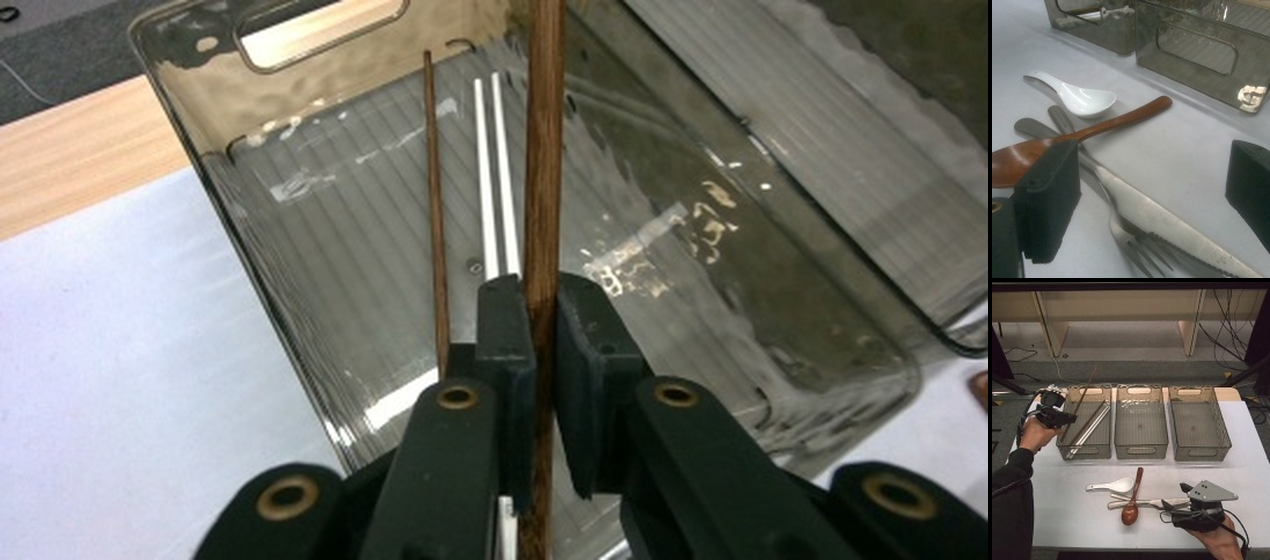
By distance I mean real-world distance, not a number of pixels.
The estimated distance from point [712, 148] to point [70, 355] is 28 cm.
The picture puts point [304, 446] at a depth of 21 cm.
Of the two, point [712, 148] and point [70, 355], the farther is point [70, 355].
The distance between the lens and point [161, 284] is 23 cm.
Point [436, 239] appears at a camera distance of 24 cm.
